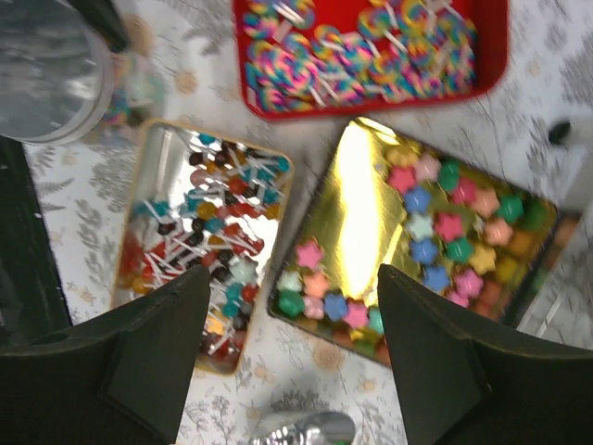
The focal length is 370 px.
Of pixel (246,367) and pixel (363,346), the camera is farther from pixel (246,367).
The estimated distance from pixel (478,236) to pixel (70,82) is thirty-one centimetres.
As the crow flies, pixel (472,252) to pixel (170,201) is twenty-six centimetres.
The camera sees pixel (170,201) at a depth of thirty-two centimetres.
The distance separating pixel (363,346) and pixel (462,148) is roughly nineteen centimetres.
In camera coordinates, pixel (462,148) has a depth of thirty-one centimetres.
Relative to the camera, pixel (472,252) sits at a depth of thirty-one centimetres.
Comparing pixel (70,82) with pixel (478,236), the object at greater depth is pixel (478,236).
